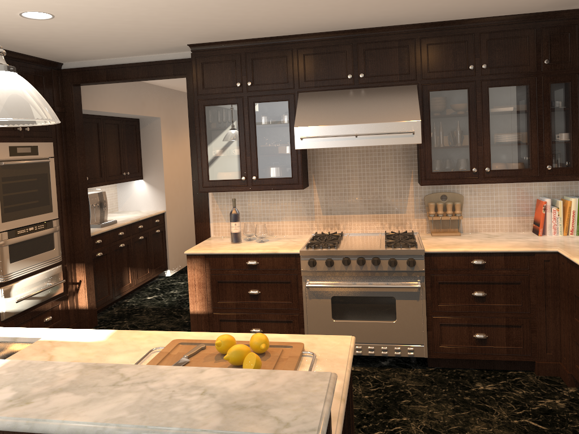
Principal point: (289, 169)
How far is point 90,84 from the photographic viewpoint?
481 centimetres

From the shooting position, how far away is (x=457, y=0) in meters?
3.25

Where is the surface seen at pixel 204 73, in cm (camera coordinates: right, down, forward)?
(-72, -81, 419)

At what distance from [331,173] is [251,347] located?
2605 mm

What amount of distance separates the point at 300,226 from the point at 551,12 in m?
2.57

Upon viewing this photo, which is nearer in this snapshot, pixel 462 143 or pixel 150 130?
pixel 462 143

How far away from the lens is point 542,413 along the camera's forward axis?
9.96 feet

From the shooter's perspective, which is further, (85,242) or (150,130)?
(150,130)

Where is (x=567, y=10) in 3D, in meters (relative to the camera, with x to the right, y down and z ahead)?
(2.02, -1.16, 3.62)

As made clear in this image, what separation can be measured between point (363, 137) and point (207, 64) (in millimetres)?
1478

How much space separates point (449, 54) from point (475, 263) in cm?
158

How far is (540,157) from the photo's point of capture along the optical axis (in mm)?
3734

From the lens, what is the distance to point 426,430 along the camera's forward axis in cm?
292

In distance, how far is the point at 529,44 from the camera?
3702 mm

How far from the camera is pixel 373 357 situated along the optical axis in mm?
3945

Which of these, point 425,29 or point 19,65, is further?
point 19,65

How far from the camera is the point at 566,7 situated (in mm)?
3565

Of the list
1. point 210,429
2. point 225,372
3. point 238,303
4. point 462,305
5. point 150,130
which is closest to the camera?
point 210,429

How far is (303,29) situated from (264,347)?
8.77 ft

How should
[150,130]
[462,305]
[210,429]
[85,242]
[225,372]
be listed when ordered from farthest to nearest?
1. [150,130]
2. [85,242]
3. [462,305]
4. [225,372]
5. [210,429]

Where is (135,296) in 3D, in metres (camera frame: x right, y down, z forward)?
(-1.83, 1.51, 5.92)

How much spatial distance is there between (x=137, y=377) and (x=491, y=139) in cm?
322

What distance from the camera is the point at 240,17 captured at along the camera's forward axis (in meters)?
3.41
